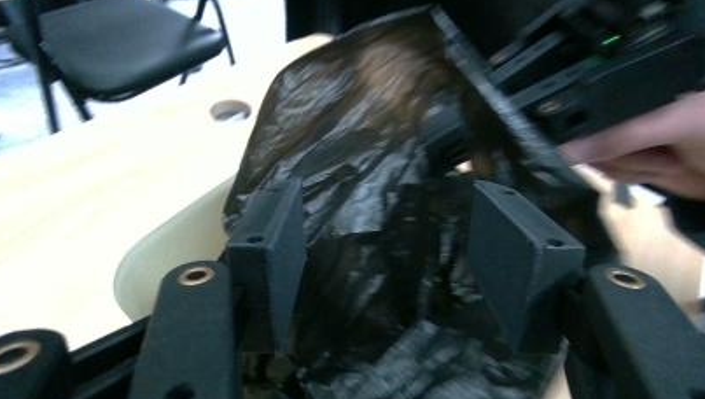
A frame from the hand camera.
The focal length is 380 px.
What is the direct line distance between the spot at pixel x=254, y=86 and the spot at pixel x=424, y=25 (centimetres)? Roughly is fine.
42
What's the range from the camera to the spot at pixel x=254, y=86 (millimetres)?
508
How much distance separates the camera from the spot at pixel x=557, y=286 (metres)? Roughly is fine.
0.07
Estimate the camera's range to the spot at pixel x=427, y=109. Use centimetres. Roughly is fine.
13
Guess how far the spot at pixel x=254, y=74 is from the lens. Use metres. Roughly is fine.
0.53
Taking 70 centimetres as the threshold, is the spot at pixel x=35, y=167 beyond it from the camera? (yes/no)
no
